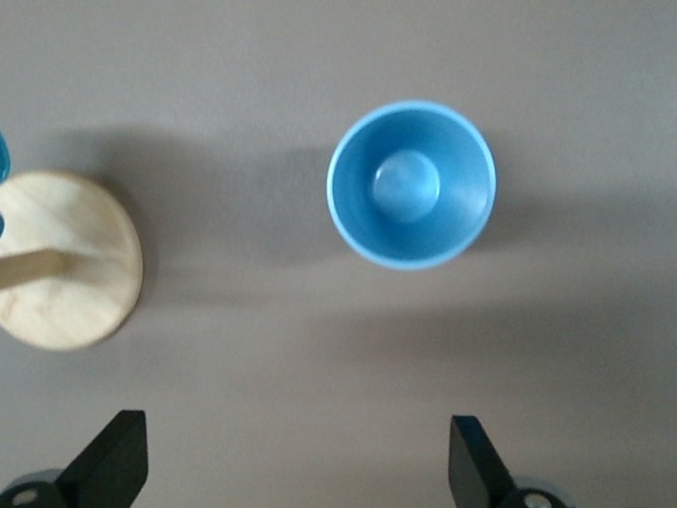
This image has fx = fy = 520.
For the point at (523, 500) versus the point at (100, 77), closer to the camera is the point at (523, 500).
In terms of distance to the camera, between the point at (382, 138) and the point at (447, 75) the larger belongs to the point at (447, 75).
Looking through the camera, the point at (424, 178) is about 34 cm away.
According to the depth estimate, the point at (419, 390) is 36 cm from the camera.
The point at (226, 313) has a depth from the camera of 37 cm.
